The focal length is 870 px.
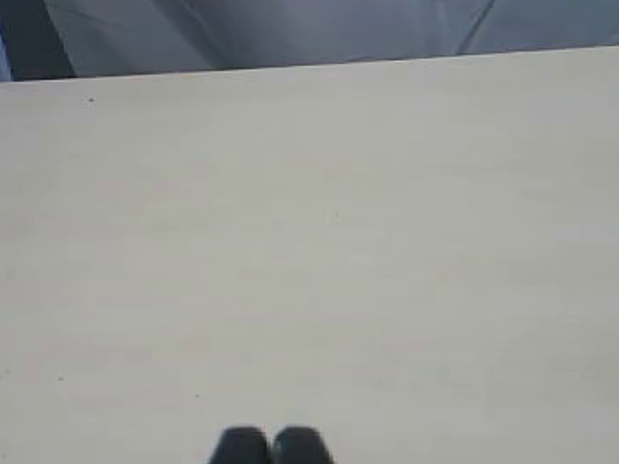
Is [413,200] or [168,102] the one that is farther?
[168,102]

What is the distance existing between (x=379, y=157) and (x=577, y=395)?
0.713ft

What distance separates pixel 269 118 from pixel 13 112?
0.186 meters

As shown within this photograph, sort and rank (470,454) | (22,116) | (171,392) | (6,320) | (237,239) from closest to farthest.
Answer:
(470,454)
(171,392)
(6,320)
(237,239)
(22,116)

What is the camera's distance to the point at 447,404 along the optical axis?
0.357m

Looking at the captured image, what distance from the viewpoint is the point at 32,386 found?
37.6cm

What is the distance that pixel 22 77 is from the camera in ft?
3.141

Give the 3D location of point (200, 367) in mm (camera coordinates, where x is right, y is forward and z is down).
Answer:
(-48, 382, 60)

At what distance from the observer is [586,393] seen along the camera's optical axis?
358 mm

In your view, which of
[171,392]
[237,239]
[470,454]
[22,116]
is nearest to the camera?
[470,454]

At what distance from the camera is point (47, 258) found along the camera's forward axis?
459 millimetres

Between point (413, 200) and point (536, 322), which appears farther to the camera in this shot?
point (413, 200)

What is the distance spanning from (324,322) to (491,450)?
10.1cm

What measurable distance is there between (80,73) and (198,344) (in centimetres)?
59.5

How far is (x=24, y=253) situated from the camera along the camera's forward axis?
1.525 ft

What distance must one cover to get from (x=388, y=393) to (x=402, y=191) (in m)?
0.165

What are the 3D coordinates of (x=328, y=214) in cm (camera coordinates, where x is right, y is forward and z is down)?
(1.0, 48.2, -1.0)

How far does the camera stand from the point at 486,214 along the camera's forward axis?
47.5cm

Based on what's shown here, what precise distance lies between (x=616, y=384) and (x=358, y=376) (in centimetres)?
10.4

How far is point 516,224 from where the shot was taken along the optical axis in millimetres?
465

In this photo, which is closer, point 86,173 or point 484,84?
point 86,173

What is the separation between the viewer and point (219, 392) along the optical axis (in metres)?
0.369

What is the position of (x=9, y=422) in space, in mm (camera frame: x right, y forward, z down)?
(-125, 359, 79)
